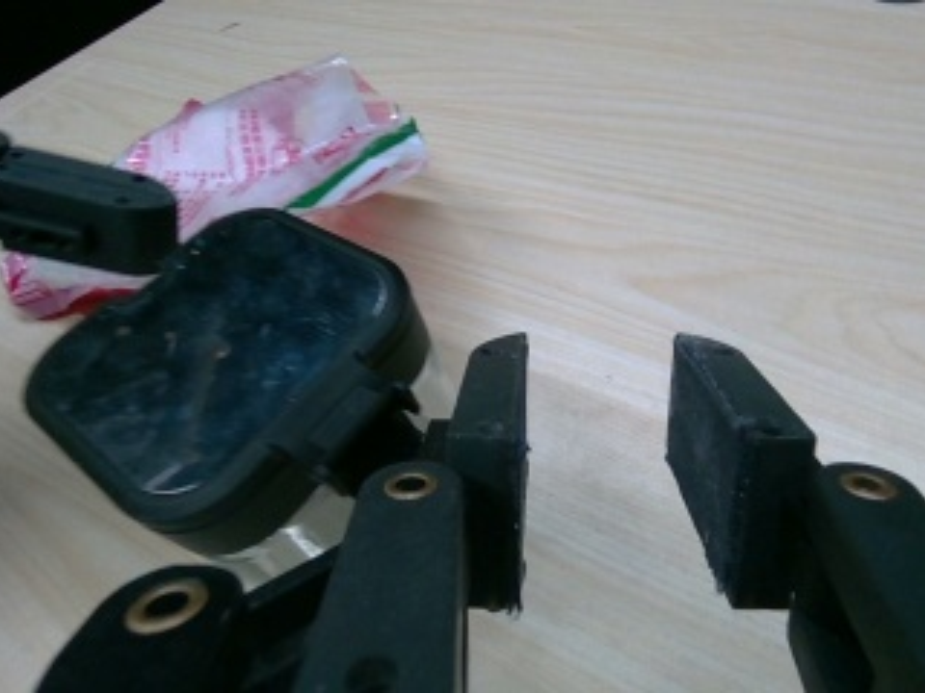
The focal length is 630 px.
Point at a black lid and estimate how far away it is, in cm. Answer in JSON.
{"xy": [224, 376], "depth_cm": 13.8}
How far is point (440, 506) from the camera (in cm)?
6.5
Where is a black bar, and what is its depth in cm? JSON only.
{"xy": [50, 203], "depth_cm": 15.4}
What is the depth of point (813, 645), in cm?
7.0
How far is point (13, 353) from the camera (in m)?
0.280
